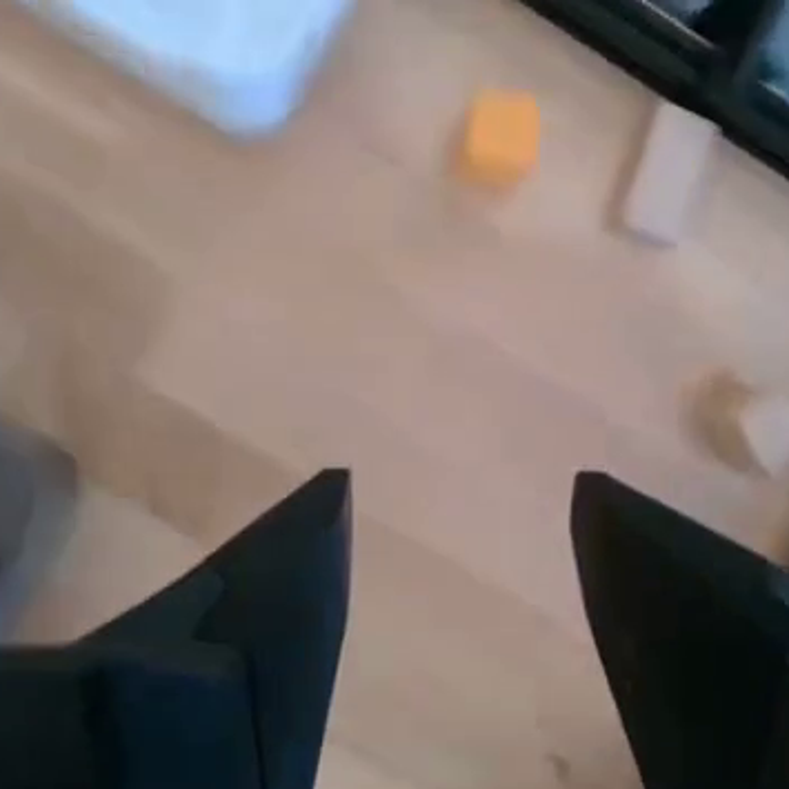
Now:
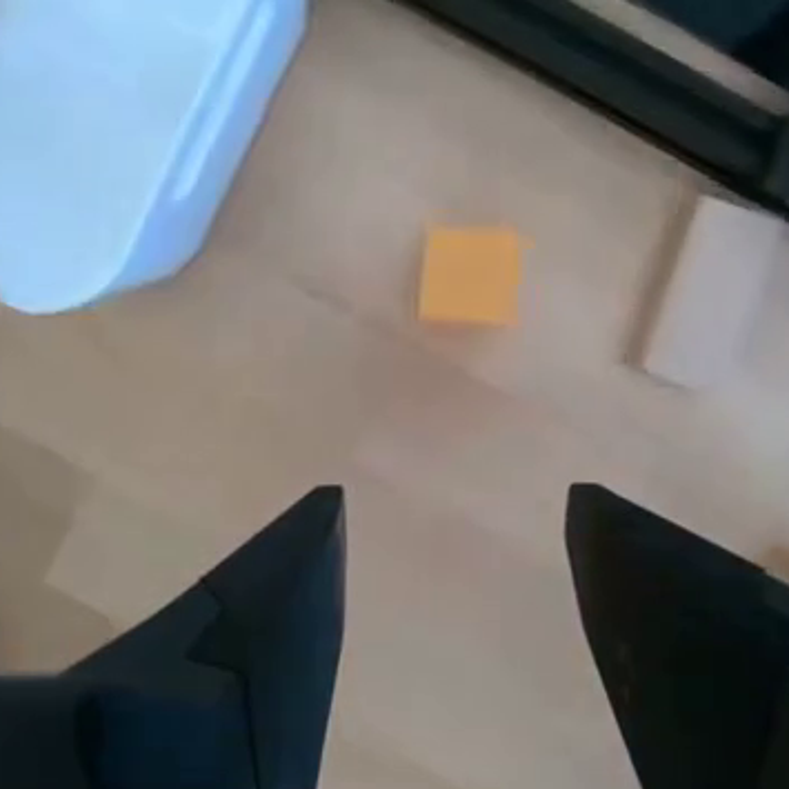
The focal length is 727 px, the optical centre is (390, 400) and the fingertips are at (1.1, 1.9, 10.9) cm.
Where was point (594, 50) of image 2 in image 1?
out of view
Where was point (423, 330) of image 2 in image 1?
[456, 185]
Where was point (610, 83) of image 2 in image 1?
[590, 11]
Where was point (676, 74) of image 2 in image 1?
[635, 7]
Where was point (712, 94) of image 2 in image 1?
[661, 24]
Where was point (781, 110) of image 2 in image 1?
[710, 41]
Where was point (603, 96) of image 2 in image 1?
[585, 23]
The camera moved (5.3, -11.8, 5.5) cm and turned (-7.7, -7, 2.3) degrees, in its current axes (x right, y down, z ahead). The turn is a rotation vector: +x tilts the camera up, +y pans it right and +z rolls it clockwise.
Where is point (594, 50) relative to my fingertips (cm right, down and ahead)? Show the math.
In image 1: out of view, so can't triangulate
Estimated depth: about 22.8 cm
Right of the camera: about 6.5 cm
Down from the camera: about -11.1 cm
From the fingertips = (right, down, depth) - fingertips = (6.5, -11.1, 22.8) - (1.1, 1.9, 10.9) = (5.4, -13.0, 11.9) cm
Between the fingers? no
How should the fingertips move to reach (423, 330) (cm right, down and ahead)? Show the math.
In image 1: (456, 185)
Lens distortion: small
Without the rotation = (456, 185) rotated by (7.7, 7, -2.3) degrees = (542, 64)
Shift in y = 64 - 330 = -266 px
Pixels from centre = 64 - 400 = -336 px
Depth = (focal length * move down - pixels from centre * move ahead) / shift = (727 * (-11.8) - (-336) * 5.5) / (-266) = (-8578.6 - (-1848)) / (-266) = -6730.6 / (-266) = 25.3 cm
Right of the camera = (x - centre x) * depth / focal length = (423 - 390) * 25.3 / 727 = 1.1 cm
Down from the camera = (y - centre y) * depth / focal length = (330 - 400) * 25.3 / 727 = -2.4 cm
From the fingertips = (right, down, depth) - fingertips = (1.1, -2.4, 25.3) - (1.1, 1.9, 10.9) = (0.0, -4.3, 14.4) cm
Between the fingers? no
